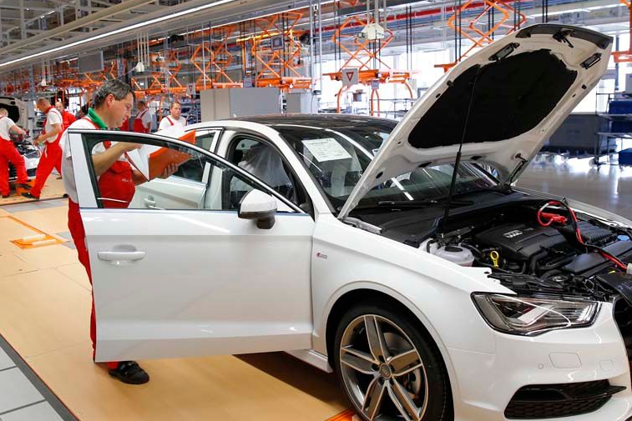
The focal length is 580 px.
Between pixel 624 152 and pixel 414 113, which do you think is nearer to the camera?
pixel 414 113

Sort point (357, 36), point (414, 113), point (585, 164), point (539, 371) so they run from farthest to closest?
point (585, 164)
point (357, 36)
point (414, 113)
point (539, 371)

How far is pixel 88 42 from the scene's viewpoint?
43.1 ft

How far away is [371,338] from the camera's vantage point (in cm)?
251

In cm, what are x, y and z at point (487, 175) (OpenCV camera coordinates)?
(107, -22, 358)

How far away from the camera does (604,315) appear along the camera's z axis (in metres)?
2.20

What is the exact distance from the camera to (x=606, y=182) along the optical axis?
32.2ft

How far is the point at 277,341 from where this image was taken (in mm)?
2778

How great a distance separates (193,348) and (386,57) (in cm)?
2568

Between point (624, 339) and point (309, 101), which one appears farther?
point (309, 101)

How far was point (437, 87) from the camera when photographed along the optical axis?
2.47 metres

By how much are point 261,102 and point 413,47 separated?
12011 millimetres

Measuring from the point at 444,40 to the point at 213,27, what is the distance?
6.45 meters

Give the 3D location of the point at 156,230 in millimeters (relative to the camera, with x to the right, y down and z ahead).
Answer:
(-753, 93, 2725)

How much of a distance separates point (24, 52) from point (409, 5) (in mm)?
10604

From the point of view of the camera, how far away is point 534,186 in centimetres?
927

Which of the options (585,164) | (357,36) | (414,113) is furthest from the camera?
(585,164)

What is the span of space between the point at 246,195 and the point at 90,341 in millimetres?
1868

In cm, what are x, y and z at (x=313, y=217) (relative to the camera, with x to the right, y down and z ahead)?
(-1, 3, 274)

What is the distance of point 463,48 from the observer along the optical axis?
22728mm

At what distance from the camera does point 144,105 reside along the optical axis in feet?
38.5

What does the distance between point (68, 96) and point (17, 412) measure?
84.6 ft
